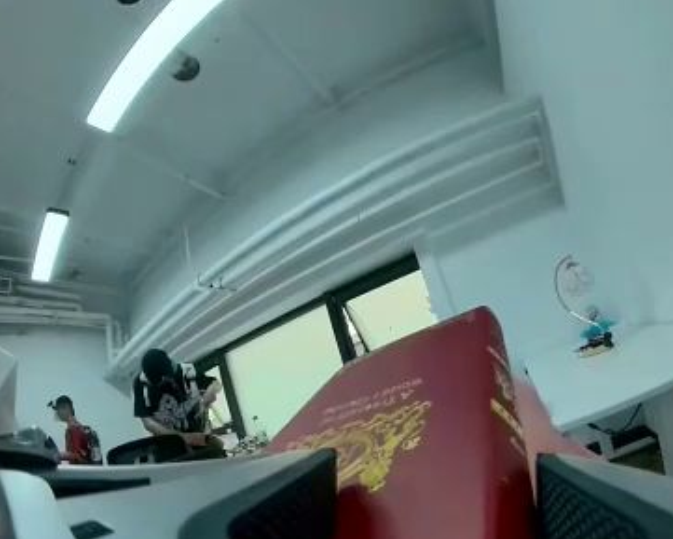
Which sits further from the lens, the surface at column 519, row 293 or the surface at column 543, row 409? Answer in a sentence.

It's the surface at column 519, row 293.

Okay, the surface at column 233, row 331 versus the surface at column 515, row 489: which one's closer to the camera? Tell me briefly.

Looks like the surface at column 515, row 489.

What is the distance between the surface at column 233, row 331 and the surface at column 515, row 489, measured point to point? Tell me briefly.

Straight line: 3.09 m.

